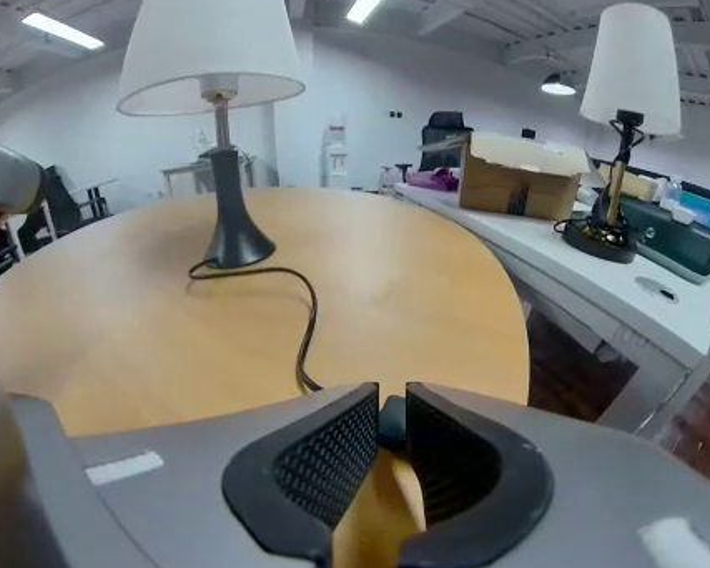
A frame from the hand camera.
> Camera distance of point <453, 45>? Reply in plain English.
It's roughly 2.81 m from the lens.
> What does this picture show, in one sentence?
It shows a gripper's view of a lamp on a round wooden table in an office-like room, with a cluttered white desk to the right.
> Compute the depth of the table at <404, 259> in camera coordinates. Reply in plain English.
I'd say 0.31 m.
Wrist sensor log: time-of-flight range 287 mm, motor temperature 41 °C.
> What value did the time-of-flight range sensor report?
287 mm
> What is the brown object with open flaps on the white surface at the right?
It is a cardboard box.
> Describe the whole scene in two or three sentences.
A lamp with a white shade and a dark base stands on a round wooden table, with its black cord trailing toward the gripper. To the right, a white desk holds an open cardboard box, a second lamp and other items. The room behind has white walls, an office chair and bright ceiling lights.
